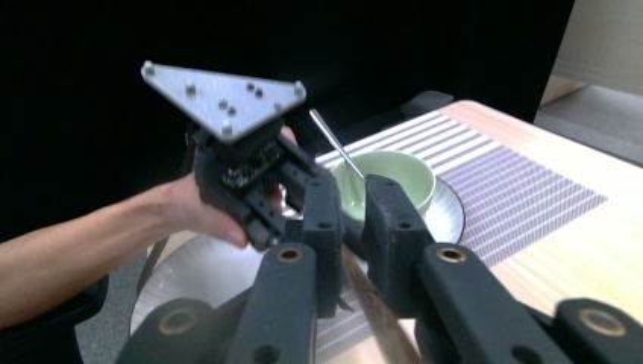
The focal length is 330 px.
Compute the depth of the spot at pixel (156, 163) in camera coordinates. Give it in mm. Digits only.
1229
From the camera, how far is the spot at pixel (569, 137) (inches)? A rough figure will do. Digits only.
59
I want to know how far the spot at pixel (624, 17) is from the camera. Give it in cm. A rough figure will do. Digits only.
121
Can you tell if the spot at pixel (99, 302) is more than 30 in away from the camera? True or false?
false
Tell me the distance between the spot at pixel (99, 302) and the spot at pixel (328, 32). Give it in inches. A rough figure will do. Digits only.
49
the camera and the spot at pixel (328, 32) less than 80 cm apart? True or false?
false
